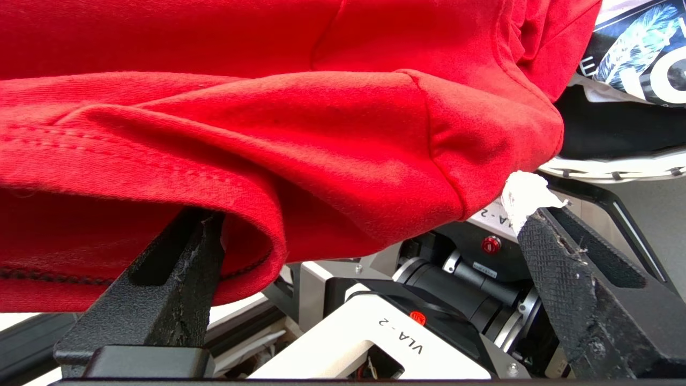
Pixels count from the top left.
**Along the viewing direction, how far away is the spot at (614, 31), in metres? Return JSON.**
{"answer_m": 0.32}

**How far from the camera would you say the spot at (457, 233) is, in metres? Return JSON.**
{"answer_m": 0.61}

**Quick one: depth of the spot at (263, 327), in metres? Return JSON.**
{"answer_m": 1.43}

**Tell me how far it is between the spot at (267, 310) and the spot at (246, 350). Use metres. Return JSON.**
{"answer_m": 0.19}

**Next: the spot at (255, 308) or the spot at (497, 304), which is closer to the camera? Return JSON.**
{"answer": "spot at (497, 304)"}

